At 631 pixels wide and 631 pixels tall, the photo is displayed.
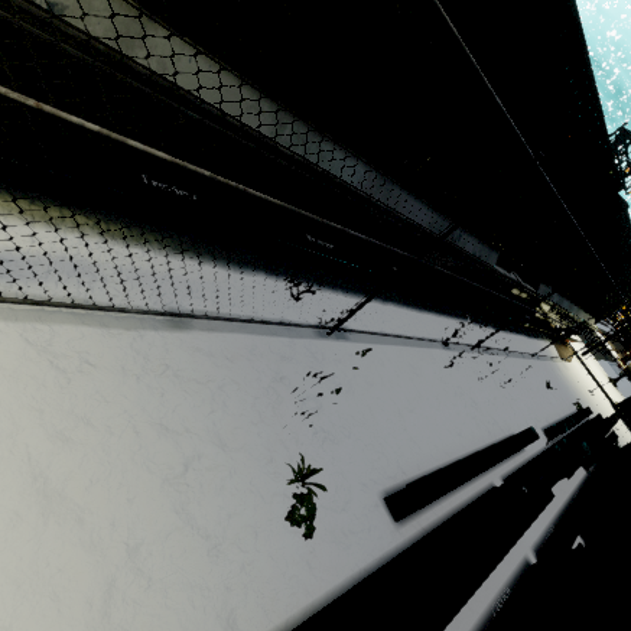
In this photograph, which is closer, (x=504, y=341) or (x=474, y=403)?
(x=474, y=403)

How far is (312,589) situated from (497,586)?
2833 millimetres

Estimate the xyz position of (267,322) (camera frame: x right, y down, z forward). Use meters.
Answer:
(-0.47, 0.08, 4.91)

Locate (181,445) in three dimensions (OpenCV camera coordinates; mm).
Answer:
(-936, 932, 3462)

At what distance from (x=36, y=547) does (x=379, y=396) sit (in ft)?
13.0

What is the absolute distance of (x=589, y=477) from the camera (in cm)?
1027

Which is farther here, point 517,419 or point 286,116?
point 517,419

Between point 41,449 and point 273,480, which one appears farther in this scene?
point 273,480

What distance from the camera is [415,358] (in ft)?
24.1

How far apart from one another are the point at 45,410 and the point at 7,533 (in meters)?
0.71

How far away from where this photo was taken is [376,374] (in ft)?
20.2

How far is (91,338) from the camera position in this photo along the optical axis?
3526mm

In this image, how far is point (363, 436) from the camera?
5040 mm

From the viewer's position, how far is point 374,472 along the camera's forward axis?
4.78 meters

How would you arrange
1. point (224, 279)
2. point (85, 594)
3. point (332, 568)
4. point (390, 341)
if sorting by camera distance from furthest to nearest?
point (390, 341) → point (224, 279) → point (332, 568) → point (85, 594)

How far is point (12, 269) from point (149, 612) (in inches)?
91.1

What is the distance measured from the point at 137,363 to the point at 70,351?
467 millimetres

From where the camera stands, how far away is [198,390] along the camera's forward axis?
3900 mm

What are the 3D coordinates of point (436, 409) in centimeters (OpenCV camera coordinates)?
(184, 141, 677)

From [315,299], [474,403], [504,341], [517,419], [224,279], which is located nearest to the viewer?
[224,279]

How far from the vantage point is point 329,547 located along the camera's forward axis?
12.4ft

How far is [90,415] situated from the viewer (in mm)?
3168

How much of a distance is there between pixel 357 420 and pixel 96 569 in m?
3.01
